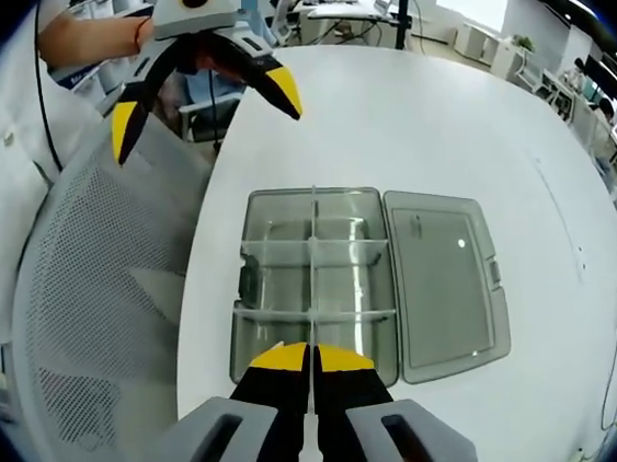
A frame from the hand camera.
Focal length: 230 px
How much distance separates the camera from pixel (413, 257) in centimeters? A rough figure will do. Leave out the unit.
18
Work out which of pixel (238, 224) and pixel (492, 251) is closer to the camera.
pixel (492, 251)
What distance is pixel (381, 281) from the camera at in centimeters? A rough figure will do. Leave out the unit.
18
